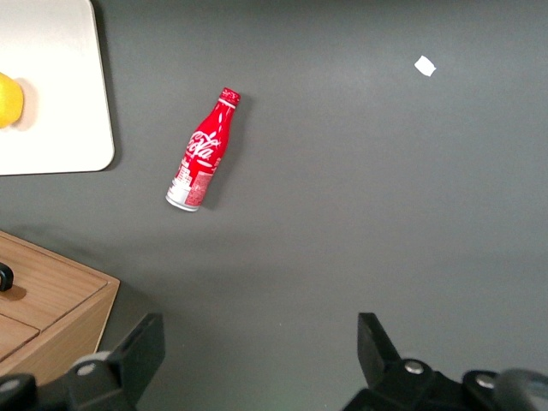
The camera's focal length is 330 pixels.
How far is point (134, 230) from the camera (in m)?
0.549
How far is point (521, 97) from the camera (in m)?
0.482
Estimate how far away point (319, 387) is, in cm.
59.5
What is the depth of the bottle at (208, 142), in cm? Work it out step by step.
Real size ≈ 18.5 cm
Edge pixels: (179, 207), (232, 90)
Apparent size = √((232 − 179)² + (207 − 90)²) = 128 px
Depth = focal length × real size / apparent size = 330 × 18.5 / 128 = 47.7 cm
